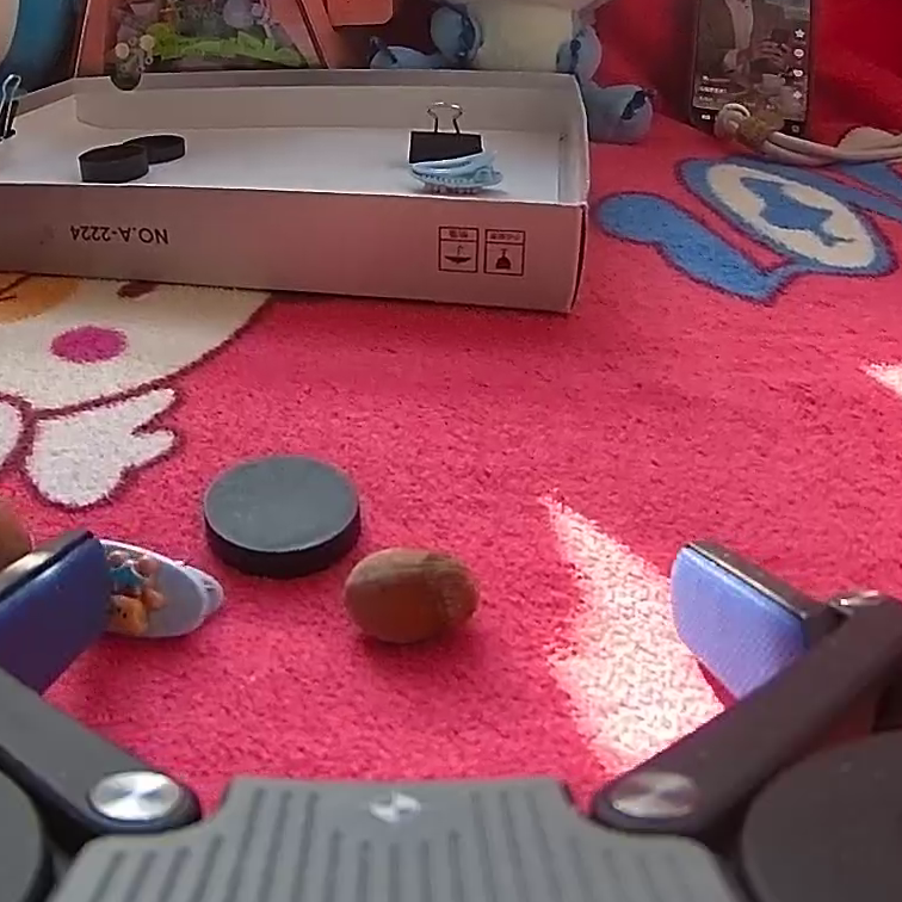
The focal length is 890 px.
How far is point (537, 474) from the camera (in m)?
0.20
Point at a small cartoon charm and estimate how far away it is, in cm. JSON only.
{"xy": [155, 599], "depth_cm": 15.4}
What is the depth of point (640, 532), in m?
0.18
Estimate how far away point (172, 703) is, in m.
0.14
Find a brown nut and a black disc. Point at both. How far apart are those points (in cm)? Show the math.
Brown nut: at (409, 594), depth ≈ 15.5 cm
Black disc: at (282, 517), depth ≈ 18.3 cm
Difference across the image ≈ 2.8 cm
Depth difference = 18.3 - 15.5 = 2.8 cm
Distance = √(difference across the image² + depth difference²) = √(2.8² + 2.8²) = 4.0 cm
